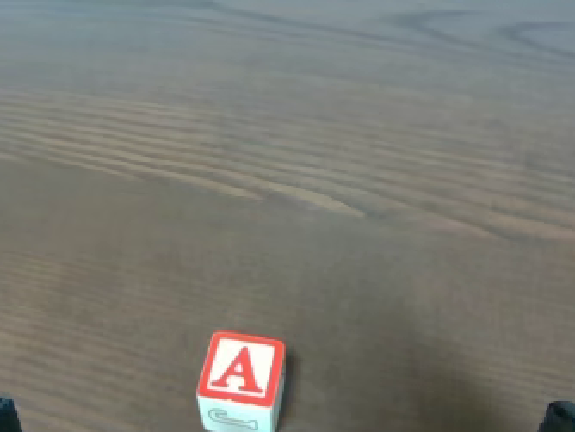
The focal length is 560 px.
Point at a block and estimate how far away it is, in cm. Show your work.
Position in the image: (240, 393)
Edges: (201, 378), (281, 392)
Size in pixels = sqrt((281 - 201)**2 + (392 - 378)**2) = 81 px
True size ~ 3.1 cm
Depth = focal length * true size / size in pixels = 560 * 3.1 / 81 = 21.4 cm
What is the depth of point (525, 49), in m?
0.449
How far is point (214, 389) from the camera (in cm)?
21.4
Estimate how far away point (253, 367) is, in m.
0.220
